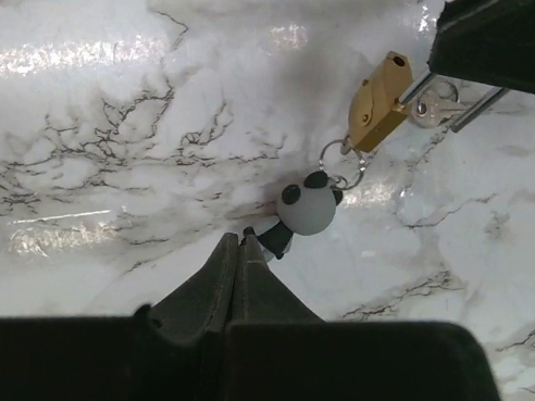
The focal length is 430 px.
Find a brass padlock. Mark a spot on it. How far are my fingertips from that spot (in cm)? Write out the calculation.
Where the fingertips would meet: at (240, 244), depth ≈ 14.9 cm
Brass padlock: at (377, 112), depth ≈ 15.4 cm
Forward = object depth − fingertip depth = 15.4 − 14.9 = 0.5 cm
Right of the fingertips ≈ 5.0 cm
Down from the fingertips ≈ -4.7 cm
Total distance = √(forward² + right² + down²) = √(0.5² + 5.0² + (-4.7)²) = 6.9 cm
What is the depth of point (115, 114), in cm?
18.5
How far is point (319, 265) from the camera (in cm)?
22.0
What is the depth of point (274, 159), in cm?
20.2
